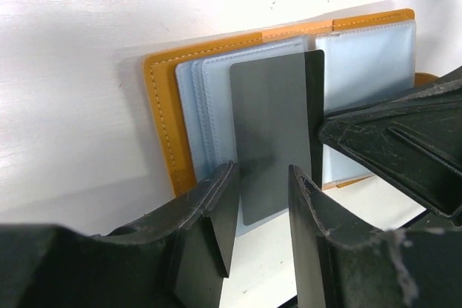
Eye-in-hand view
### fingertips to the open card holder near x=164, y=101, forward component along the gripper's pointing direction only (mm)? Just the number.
11

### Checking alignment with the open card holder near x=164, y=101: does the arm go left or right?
left

